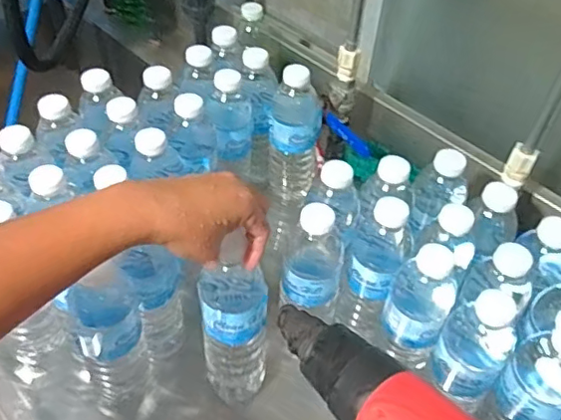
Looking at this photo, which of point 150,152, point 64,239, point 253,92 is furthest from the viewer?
point 253,92

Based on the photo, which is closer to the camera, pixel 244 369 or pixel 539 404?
pixel 539 404

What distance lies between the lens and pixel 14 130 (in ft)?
1.925

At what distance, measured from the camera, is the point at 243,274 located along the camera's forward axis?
0.507m

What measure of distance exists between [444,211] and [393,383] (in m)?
0.203

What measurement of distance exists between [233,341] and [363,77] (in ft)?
1.783

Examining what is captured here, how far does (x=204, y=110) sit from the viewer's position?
683 millimetres

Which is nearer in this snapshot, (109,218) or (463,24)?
(109,218)

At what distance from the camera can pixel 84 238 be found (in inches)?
14.13

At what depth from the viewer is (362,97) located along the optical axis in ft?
2.735

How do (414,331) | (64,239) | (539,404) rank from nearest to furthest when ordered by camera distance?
(64,239)
(539,404)
(414,331)

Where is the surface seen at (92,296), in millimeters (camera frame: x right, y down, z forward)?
(-186, 85, 565)

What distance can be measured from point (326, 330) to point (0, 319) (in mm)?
235

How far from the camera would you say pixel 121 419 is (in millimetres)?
601

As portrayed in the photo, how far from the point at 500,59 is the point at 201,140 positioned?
499 millimetres

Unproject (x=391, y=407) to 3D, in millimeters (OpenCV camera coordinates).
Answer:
(74, 132, 380)

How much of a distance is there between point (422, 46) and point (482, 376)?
567 mm

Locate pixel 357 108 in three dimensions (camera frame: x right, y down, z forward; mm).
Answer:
(114, -150, 841)

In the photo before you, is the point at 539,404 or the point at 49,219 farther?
the point at 539,404

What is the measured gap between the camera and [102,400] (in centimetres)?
60.9

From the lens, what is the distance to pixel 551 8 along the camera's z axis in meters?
0.816

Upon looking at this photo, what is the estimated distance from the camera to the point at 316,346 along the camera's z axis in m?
0.444

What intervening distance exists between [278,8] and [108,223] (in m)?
0.842
